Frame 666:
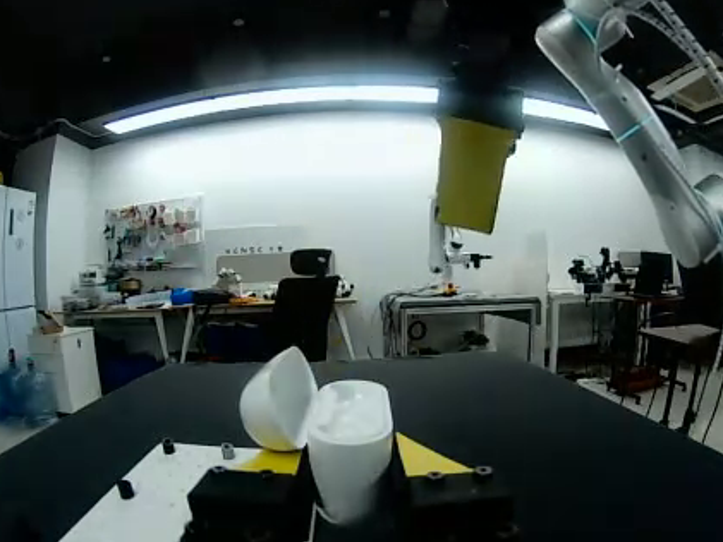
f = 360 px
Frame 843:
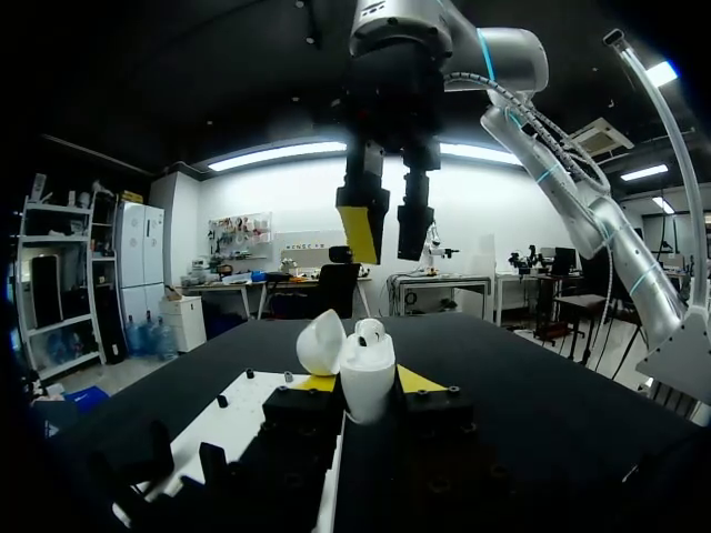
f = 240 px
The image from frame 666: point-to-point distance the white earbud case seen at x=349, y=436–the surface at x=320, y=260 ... 2.00 metres
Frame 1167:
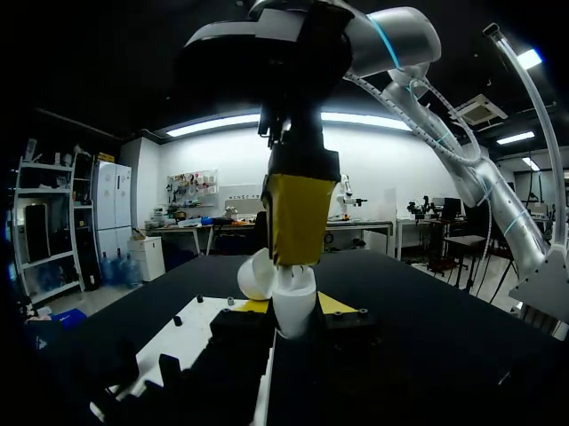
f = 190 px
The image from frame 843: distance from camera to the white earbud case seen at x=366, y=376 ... 0.10 metres
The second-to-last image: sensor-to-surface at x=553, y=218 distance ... 3.11 metres
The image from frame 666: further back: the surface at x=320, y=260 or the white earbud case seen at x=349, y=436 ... The surface at x=320, y=260
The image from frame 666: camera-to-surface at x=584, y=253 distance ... 3.14 metres
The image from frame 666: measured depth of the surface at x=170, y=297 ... 2.62 metres
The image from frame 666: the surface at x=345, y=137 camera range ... 3.20 metres
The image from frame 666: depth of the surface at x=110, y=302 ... 2.62 metres
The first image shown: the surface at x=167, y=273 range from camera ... 3.04 metres
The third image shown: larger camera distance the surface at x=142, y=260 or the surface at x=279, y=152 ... The surface at x=142, y=260
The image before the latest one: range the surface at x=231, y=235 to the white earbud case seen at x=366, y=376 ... 3.68 metres
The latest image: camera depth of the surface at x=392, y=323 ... 0.22 metres
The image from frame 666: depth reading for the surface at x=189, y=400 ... 0.43 metres
